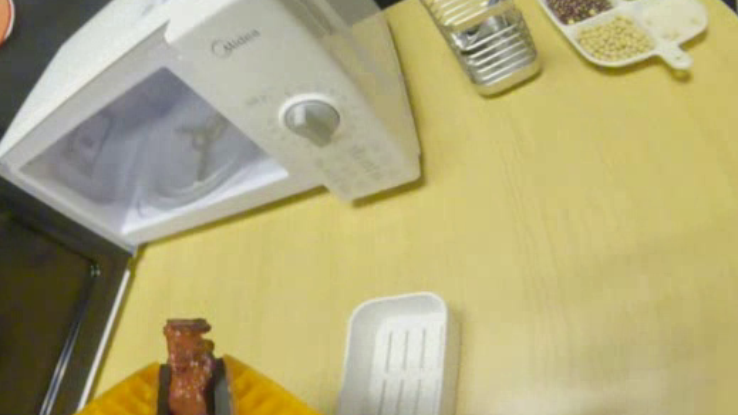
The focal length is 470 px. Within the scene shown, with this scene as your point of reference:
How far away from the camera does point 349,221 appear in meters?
0.437

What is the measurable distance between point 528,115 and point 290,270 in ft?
0.936

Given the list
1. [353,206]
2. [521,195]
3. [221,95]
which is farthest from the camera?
[353,206]

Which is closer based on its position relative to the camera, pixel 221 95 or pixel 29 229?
pixel 221 95

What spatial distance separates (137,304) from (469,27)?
0.507 m

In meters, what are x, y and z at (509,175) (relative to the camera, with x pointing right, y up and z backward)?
(0.129, 0.029, -0.391)

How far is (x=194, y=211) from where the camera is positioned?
1.546ft

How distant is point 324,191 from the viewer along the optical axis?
47.4 cm

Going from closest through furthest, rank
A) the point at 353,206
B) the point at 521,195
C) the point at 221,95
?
the point at 221,95 → the point at 521,195 → the point at 353,206

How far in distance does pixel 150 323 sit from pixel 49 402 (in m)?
0.159

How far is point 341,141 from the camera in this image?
0.350 metres

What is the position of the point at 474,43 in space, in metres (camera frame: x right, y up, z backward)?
(0.119, 0.176, -0.421)

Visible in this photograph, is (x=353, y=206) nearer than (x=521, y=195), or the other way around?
(x=521, y=195)

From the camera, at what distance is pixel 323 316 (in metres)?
0.381

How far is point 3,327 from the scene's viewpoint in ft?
1.094

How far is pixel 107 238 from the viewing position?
48.0 cm

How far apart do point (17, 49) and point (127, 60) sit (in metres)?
0.618

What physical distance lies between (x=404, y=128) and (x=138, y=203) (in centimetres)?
35.5

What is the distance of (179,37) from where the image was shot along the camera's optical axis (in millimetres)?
247

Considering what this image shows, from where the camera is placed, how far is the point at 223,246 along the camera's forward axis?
478 mm

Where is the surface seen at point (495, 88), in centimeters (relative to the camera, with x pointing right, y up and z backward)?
(13.6, 12.6, -43.0)

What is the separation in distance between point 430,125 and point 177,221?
30.6cm

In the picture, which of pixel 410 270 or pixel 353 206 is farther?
pixel 353 206
